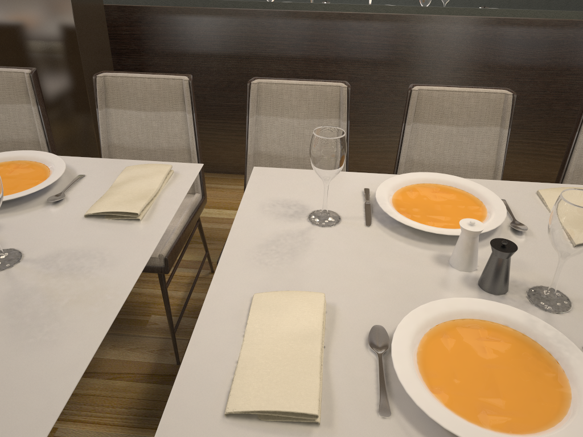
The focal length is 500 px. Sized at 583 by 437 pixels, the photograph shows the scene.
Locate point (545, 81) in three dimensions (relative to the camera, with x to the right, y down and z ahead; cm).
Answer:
(136, -62, 271)

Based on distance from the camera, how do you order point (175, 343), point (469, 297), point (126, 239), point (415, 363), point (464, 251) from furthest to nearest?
1. point (175, 343)
2. point (126, 239)
3. point (464, 251)
4. point (469, 297)
5. point (415, 363)

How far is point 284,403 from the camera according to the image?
2.45ft

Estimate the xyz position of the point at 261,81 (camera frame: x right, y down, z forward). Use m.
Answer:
(-0.11, -0.41, 1.79)

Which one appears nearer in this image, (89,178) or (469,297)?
(469,297)

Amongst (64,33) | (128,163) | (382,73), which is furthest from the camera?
(382,73)

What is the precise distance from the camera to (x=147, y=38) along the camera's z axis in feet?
9.16

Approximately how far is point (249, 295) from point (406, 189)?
0.57 m

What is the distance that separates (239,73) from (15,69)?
124cm

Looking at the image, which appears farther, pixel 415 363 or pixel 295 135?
pixel 295 135

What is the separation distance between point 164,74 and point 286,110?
1.52ft

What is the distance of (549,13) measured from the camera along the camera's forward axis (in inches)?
105

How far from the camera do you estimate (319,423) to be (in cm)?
74

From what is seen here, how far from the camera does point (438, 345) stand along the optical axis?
86 cm

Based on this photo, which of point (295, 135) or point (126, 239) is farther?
point (295, 135)

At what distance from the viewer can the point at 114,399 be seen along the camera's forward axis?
1.68 metres

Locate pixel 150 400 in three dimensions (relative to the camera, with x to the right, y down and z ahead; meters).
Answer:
(-0.47, 0.68, 1.68)

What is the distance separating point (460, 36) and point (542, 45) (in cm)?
43

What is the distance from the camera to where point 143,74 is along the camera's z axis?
72.2 inches

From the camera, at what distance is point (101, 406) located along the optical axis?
5.43ft

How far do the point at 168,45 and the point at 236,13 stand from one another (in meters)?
0.43

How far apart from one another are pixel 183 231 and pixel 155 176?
38 cm

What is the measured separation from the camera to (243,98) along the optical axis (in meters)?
2.91
